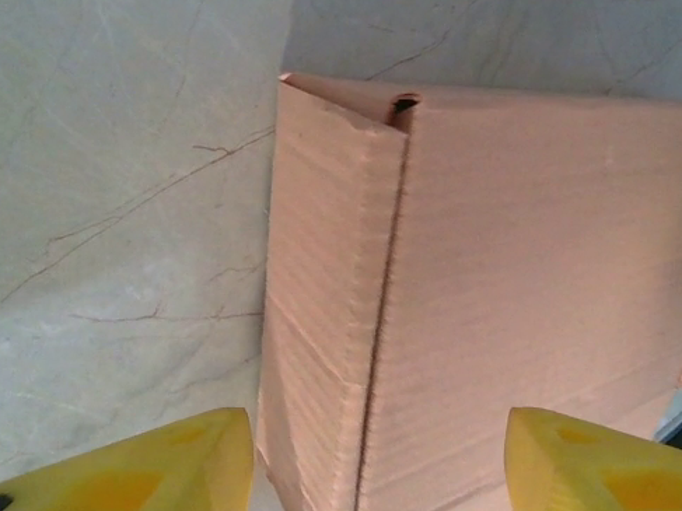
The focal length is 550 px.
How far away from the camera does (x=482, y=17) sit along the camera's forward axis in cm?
13.6

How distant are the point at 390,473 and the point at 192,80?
95 millimetres

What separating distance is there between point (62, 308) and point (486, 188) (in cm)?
8.8

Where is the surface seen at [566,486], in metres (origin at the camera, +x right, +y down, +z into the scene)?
(0.027, 0.028, 0.066)

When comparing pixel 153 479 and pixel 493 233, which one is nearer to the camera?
pixel 153 479

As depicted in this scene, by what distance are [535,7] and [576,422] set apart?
11.3 cm

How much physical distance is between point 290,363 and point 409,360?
2.8 centimetres

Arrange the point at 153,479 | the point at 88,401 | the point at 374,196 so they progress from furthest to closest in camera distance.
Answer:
the point at 88,401
the point at 374,196
the point at 153,479

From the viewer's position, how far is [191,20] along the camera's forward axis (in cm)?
10.2

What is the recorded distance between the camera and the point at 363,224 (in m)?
0.10

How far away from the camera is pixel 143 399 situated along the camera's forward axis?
13.1 centimetres

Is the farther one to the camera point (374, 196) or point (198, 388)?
point (198, 388)

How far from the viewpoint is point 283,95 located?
0.372ft

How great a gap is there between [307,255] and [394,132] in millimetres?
33

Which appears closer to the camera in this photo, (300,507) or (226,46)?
(226,46)

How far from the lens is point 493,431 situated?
5.77 inches

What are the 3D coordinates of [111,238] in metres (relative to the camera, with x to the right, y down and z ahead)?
(-0.045, -0.003, 0.112)

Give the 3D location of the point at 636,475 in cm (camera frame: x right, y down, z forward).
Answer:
(3.8, 2.8, 6.9)

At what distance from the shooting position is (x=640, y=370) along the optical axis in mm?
184

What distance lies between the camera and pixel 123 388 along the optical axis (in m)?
0.13

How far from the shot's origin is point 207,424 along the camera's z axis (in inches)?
3.31

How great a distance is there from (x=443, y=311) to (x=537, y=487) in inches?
1.74

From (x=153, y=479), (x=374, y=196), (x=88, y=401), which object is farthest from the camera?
(x=88, y=401)
